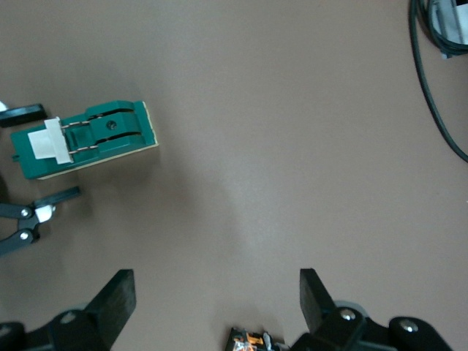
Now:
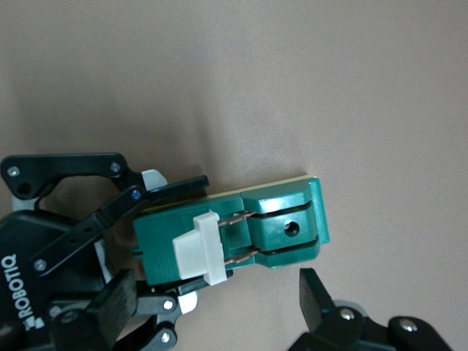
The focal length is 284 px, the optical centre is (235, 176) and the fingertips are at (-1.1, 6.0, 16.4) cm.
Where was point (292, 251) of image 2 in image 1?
[113, 139]
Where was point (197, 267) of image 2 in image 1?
[47, 152]
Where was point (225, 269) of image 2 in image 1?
[69, 153]
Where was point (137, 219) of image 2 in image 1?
[14, 133]
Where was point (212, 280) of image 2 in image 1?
[59, 161]
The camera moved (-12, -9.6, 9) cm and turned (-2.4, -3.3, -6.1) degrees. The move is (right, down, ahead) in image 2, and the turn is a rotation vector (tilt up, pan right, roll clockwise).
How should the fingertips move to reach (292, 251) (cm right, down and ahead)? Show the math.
In image 1: (113, 139)
Lens distortion: small
With the camera's turn undone = (113, 139) rotated by (2.4, 3.3, 6.1) degrees = (136, 116)
Disparity in x = 136 - 292 = -156 px
Pixels from centre = 136 - 235 = -99 px
Depth = (focal length · move right - pixels from centre · move ahead) / disparity = (284 · (-12) - (-99) · 9) / (-156) = (-3408 - (-891)) / (-156) = -2517 / (-156) = 16.1 cm
Right of the camera = (x - centre x) · depth / focal length = (292 - 235) · 16.1 / 284 = 3.2 cm
Down from the camera = (y - centre y) · depth / focal length = (251 - 176) · 16.1 / 284 = 4.3 cm
From the fingertips = (right, down, depth) - fingertips = (3.2, 4.3, 16.1) - (-1.1, 6.0, 16.4) = (4.3, -1.7, -0.3) cm
Is that point where the fingertips would close? maybe
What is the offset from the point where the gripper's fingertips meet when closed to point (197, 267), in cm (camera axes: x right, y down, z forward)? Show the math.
In image 1: (47, 152)
Lens distortion: small
With the camera's turn undone = (47, 152) rotated by (2.4, 3.3, 6.1) degrees = (73, 123)
Disparity in y = 123 - 267 = -144 px
Pixels from centre = 123 - 176 = -53 px
Depth = (focal length · move down - pixels from centre · move ahead) / disparity = (284 · (-9.6) - (-53) · 9) / (-144) = (-2726.4 - (-477)) / (-144) = -2249.4 / (-144) = 15.6 cm
Right of the camera = (x - centre x) · depth / focal length = (197 - 235) · 15.6 / 284 = -2.1 cm
Down from the camera = (y - centre y) · depth / focal length = (267 - 176) · 15.6 / 284 = 5.0 cm
From the fingertips = (right, down, depth) - fingertips = (-2.1, 5.0, 15.6) - (-1.1, 6.0, 16.4) = (-1.0, -1.0, -0.8) cm
Is that point where the fingertips would close? maybe
